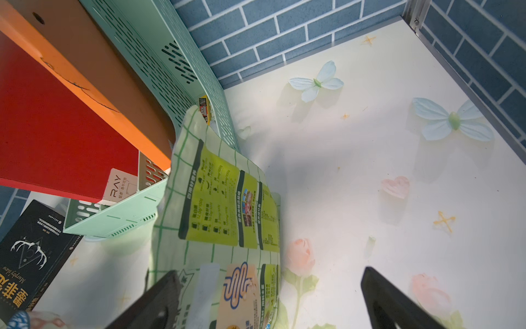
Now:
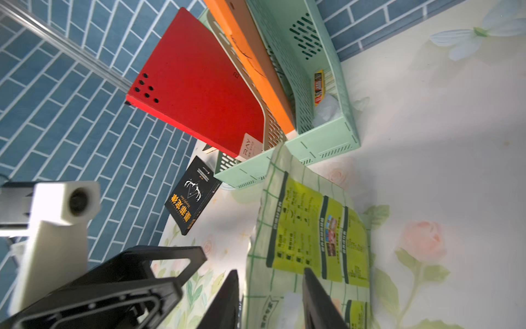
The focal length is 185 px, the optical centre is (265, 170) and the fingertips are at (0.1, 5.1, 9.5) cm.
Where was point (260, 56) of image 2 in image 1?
[109, 84]
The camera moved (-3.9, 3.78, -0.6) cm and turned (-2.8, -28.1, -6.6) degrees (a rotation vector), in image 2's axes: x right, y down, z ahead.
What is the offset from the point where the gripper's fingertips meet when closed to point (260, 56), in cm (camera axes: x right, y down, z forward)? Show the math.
Match in image 1: (109, 84)
Lens distortion: small
Without the rotation = (109, 84) rotated by (2.8, 28.1, 6.6) degrees = (232, 83)
Shift in x = 232 - 260 = -28 px
Pixels from centre = 232 - 265 = -33 px
Depth = (focal length × move right - pixels from centre × move ahead) / shift = (185 × (-3.9) - (-33) × (-0.6)) / (-28) = (-721.5 - 19.8) / (-28) = -741.3 / (-28) = 26.5 cm
Right of the camera ≈ -0.8 cm
Down from the camera ≈ -15.3 cm
From the fingertips = (right, down, depth) - fingertips = (-0.8, -15.3, 26.5) - (0.1, 5.1, 9.5) = (-0.9, -20.4, 17.0) cm
Between the fingers? no
